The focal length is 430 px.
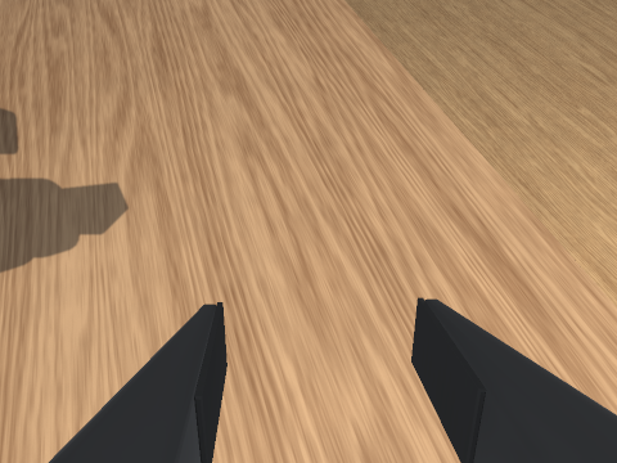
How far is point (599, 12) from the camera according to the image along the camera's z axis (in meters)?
2.26

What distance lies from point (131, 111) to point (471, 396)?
44.2 centimetres

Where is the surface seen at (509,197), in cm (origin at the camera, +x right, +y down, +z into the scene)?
(16.5, -2.8, 36.6)

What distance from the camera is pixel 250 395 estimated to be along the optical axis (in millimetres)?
264

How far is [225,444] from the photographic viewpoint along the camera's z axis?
0.25 m

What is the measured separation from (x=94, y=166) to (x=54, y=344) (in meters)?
0.17

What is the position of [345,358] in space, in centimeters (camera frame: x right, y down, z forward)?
(2.3, 8.2, 28.0)

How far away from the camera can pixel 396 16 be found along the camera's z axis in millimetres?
2248

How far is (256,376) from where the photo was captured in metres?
0.27

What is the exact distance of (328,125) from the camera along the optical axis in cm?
42.1

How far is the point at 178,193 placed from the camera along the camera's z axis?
36.4 centimetres

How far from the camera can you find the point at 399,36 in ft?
6.97

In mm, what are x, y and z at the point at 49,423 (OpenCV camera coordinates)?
(-157, 117, 250)

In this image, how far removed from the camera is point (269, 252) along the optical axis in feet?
1.08

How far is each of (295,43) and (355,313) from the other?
356 millimetres

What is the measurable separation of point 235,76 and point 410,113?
0.634ft
